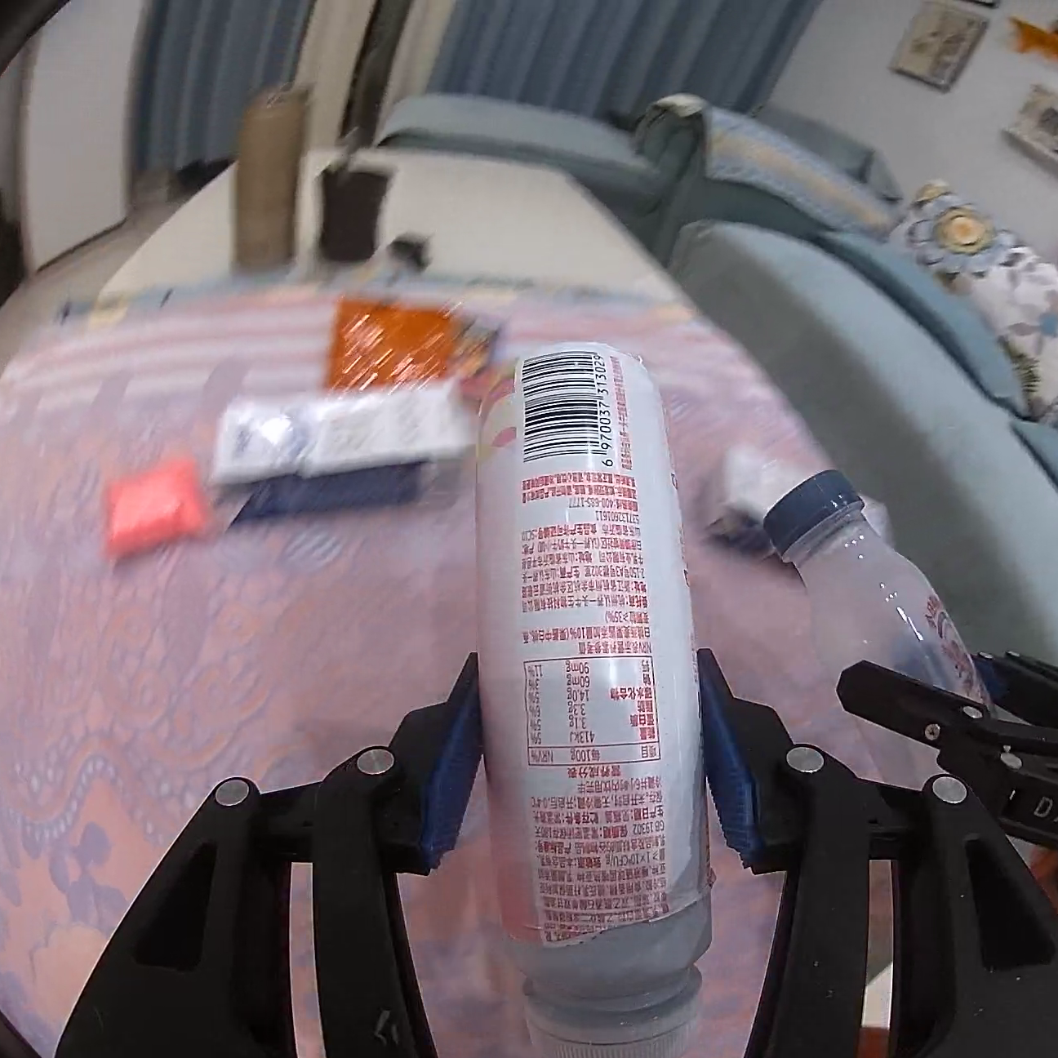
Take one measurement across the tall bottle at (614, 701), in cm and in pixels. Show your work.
True span ≈ 4.3 cm
Endpoints: (482, 710), (698, 696)
Apparent span = sqrt((698 - 482)^2 + (710 - 696)^2) = 216 px
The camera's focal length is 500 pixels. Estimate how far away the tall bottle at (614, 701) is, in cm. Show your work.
Distance from the camera = focal length * true span / apparent span = 500 * 4.3 / 216 = 10.0 cm
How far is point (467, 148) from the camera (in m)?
0.831
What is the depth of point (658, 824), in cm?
8.2
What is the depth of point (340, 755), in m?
0.167
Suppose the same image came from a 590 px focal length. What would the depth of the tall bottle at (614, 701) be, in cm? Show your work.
Distance from the camera = focal length * true span / apparent span = 590 * 4.3 / 216 = 11.7 cm
